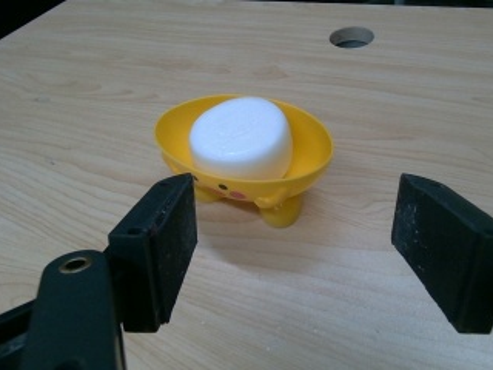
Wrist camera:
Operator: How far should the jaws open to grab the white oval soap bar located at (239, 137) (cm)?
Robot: 6
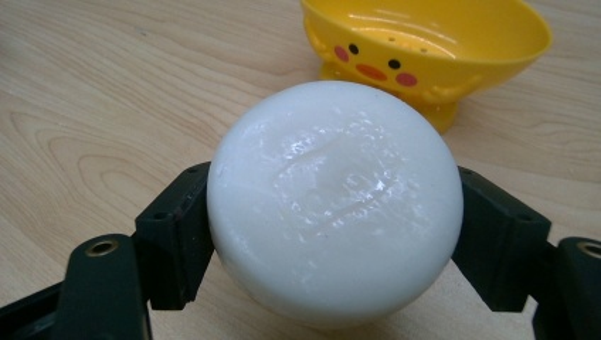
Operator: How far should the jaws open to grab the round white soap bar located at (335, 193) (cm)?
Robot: 6
